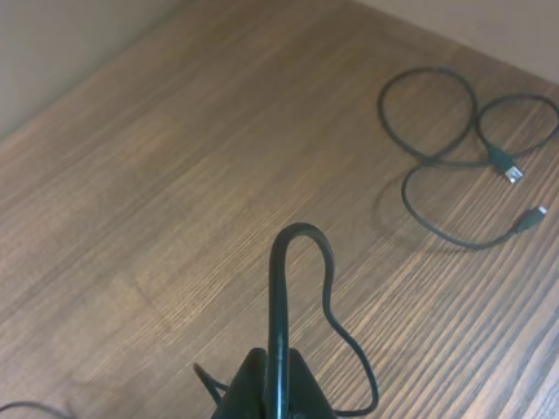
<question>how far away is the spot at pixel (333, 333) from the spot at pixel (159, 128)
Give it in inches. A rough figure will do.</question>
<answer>13 in</answer>
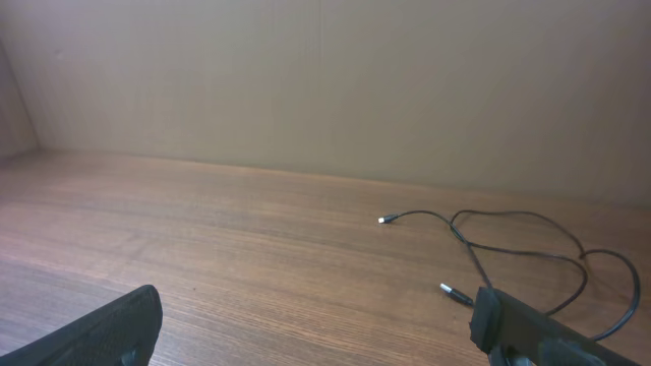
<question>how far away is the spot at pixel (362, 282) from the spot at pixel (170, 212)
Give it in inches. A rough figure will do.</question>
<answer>14 in</answer>
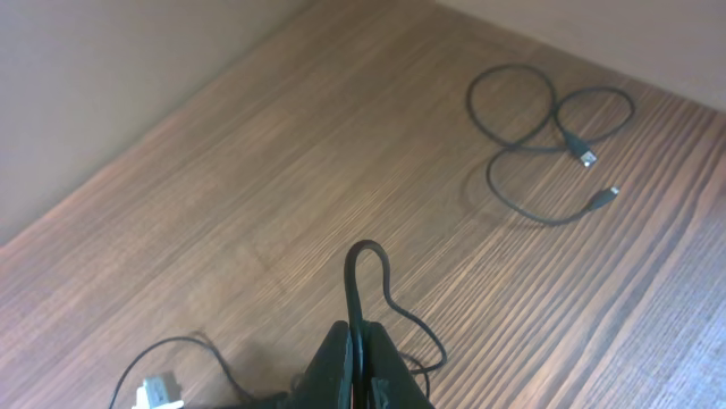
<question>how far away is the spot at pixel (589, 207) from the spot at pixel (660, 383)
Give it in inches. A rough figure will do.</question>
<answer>7 in</answer>
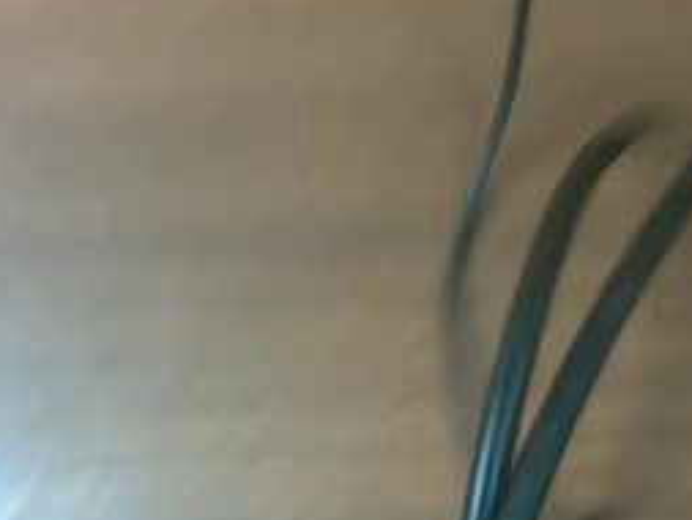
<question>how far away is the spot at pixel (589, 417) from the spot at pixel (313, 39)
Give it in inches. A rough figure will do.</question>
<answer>5 in</answer>
